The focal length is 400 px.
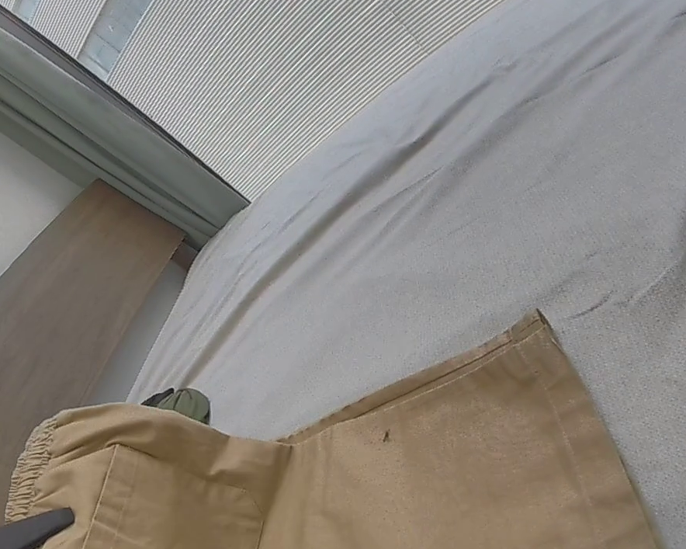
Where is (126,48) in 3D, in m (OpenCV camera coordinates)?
(-0.680, -0.762, 1.156)

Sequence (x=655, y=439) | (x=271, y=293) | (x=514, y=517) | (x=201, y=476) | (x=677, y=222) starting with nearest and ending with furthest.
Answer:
1. (x=655, y=439)
2. (x=514, y=517)
3. (x=677, y=222)
4. (x=201, y=476)
5. (x=271, y=293)

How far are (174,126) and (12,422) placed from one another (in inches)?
40.95

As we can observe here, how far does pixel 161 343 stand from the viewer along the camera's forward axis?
1002mm

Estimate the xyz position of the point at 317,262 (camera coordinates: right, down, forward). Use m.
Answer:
(-0.035, -0.018, 0.570)

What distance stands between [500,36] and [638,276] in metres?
0.660

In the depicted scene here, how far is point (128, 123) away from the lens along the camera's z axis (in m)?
1.190

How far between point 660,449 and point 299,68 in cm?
127.5

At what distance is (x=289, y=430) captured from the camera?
36.1cm

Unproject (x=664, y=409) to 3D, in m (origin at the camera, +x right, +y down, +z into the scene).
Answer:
(0.155, 0.056, 0.155)

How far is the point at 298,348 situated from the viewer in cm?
45.2

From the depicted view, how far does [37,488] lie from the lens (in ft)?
0.675

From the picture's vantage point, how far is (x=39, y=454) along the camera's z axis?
227 millimetres

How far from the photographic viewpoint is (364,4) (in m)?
1.055

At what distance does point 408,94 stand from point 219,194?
30.20 inches

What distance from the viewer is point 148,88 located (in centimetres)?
123.1

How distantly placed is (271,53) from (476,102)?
0.836 metres

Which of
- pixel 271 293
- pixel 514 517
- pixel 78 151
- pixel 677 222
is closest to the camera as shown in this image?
pixel 514 517

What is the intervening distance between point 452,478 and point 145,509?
208 millimetres

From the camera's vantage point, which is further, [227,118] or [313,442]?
[227,118]

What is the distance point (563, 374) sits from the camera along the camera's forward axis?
19.8 cm

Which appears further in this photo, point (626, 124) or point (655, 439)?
point (626, 124)

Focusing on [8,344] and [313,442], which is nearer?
[313,442]
